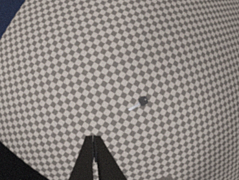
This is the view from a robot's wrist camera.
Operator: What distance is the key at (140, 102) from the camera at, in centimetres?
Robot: 34.7 cm or so.
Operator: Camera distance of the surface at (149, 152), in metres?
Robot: The surface at (149, 152) sits about 0.350 m away.
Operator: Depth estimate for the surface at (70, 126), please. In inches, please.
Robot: It's about 13.3 in away.
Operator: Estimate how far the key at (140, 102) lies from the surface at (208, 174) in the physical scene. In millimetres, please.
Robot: That's roughly 305 mm.
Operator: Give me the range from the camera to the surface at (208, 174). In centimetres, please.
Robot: Maybe 36.4 cm.
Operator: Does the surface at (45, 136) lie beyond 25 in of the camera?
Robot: No
